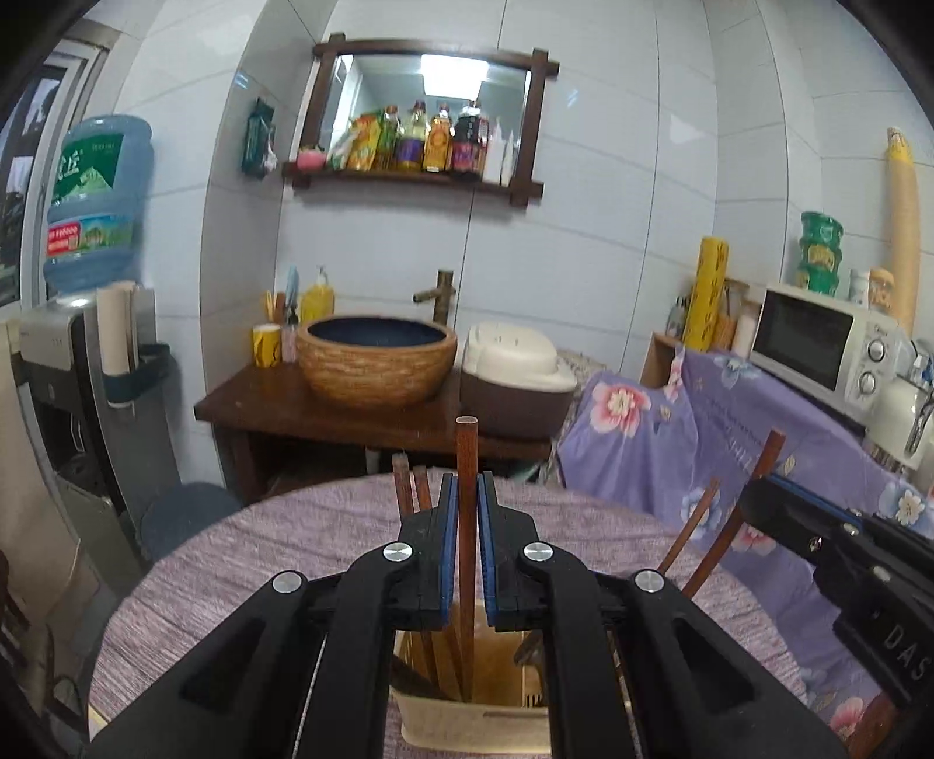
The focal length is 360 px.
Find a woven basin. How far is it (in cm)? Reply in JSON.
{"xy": [365, 362], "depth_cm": 65.7}
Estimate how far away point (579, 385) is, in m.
0.825
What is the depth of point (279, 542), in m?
0.362
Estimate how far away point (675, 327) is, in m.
1.070
